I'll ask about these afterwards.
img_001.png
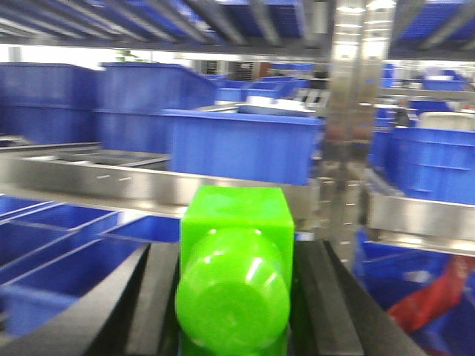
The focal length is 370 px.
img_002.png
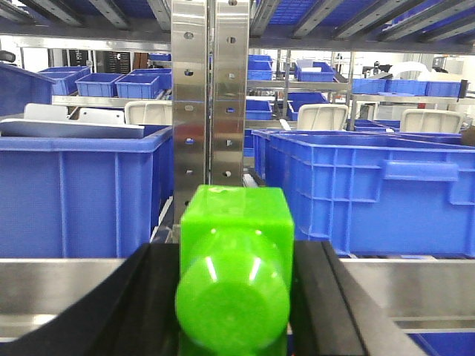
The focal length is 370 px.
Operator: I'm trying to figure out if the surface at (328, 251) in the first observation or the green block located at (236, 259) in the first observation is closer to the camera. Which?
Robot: the green block located at (236, 259) in the first observation
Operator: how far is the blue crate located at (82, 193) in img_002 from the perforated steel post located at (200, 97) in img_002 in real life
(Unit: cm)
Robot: 21.3 centimeters
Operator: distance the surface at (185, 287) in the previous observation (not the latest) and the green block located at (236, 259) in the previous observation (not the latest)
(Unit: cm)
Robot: 1.4 centimeters
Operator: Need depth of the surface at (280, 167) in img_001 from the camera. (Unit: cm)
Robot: 85.0 centimeters
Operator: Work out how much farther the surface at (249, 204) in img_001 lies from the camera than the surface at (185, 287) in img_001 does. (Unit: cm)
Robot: 2.2 centimeters
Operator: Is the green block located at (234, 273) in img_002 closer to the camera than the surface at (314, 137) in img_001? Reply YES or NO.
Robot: YES
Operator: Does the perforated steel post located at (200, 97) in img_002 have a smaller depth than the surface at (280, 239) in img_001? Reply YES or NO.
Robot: NO
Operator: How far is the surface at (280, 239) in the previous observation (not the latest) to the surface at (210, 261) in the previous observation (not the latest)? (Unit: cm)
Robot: 2.2 centimeters
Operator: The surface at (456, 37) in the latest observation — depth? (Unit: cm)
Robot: 112.2 centimeters
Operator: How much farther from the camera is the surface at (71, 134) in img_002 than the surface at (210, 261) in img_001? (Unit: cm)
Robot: 43.4 centimeters
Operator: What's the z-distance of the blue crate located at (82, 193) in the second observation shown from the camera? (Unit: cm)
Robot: 45.0 centimeters
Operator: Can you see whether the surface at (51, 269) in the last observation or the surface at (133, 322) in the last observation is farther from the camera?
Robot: the surface at (51, 269) in the last observation
